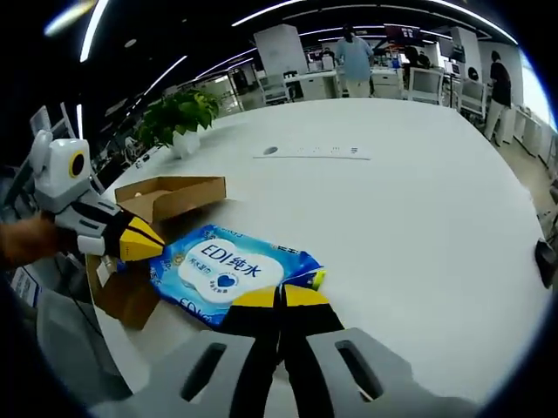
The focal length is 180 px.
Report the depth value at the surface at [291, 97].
From the viewpoint of this photo, the surface at [291, 97] is 290.4 centimeters away.
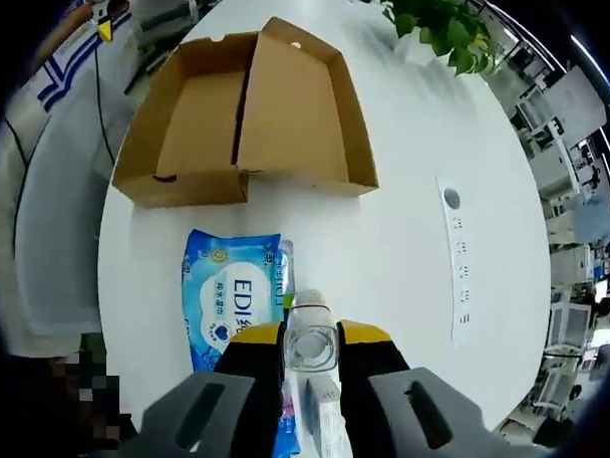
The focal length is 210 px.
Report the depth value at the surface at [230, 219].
From the viewpoint of this photo, the surface at [230, 219] is 25.4 centimeters away.
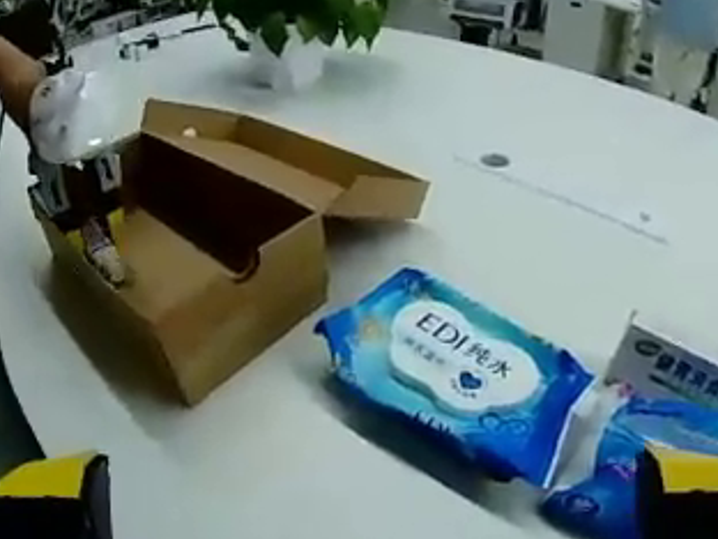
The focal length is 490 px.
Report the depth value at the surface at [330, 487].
From the viewpoint of this photo, the surface at [330, 487] is 28.6 centimeters away.
